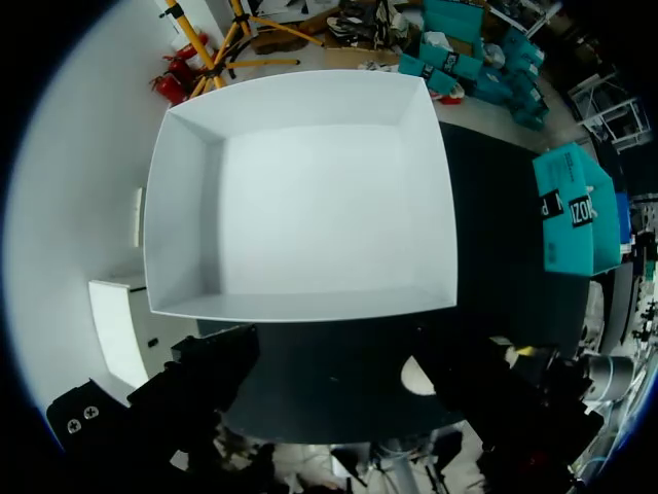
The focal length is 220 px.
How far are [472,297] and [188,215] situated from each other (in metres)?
0.53

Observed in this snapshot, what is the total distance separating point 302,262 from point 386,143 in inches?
9.94

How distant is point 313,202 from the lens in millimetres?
343

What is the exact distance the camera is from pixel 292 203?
0.34m

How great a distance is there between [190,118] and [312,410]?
0.57 m

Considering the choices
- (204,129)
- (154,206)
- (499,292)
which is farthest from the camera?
(499,292)

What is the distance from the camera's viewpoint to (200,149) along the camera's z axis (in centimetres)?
32.1

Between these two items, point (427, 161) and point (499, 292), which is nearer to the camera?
point (427, 161)

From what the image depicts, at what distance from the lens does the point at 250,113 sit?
0.28 meters

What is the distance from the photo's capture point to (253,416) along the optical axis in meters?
0.35

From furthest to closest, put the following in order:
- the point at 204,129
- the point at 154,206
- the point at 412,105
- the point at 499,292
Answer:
the point at 499,292 → the point at 204,129 → the point at 412,105 → the point at 154,206

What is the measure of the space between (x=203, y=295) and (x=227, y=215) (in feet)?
0.49

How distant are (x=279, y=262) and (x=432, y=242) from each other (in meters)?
0.23

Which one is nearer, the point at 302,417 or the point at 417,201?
the point at 417,201

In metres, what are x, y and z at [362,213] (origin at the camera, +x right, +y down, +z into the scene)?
(0.045, -0.064, 0.344)

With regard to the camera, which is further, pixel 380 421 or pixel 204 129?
pixel 380 421

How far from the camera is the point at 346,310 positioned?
0.24 metres

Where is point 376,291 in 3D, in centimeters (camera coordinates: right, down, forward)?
(6.5, 5.9, 32.8)

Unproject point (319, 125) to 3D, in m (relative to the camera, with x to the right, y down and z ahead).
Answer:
(-0.028, -0.229, 0.340)

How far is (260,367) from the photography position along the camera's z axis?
13.70 inches

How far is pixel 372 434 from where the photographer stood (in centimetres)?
34.9

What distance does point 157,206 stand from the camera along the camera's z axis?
0.23 meters

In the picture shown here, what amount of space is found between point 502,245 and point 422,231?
0.22 m
